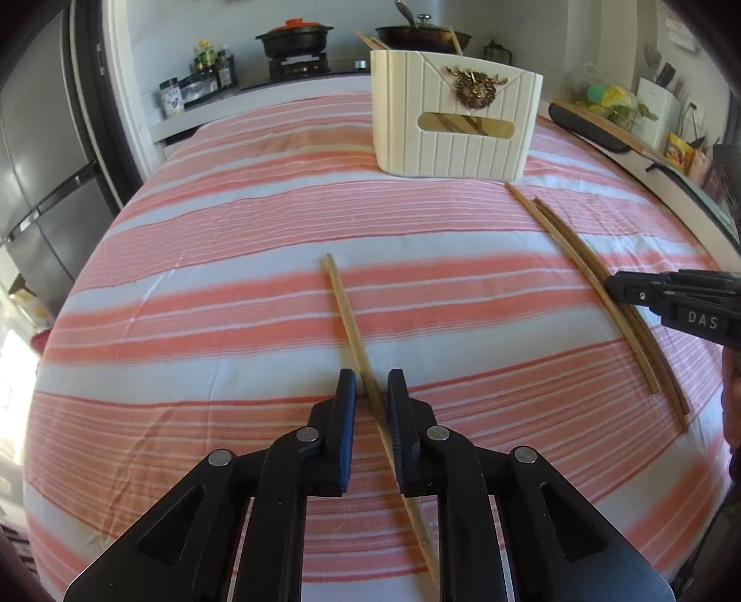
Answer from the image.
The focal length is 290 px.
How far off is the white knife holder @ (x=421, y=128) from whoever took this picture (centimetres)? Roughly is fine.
22 cm
